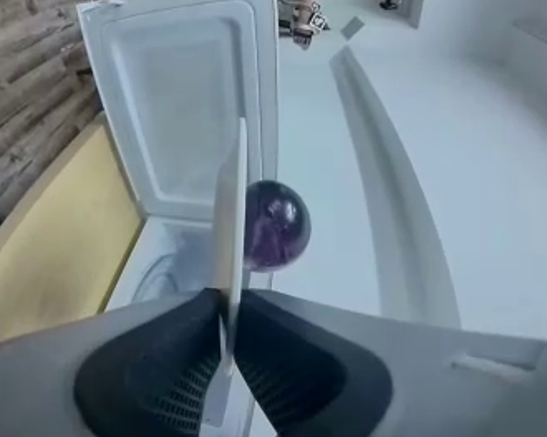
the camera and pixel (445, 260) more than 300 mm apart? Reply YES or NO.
YES.
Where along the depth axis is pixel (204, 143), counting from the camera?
33.2 cm.
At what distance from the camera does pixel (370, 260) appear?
88.6 cm.
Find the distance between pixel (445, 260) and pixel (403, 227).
27.3 cm.
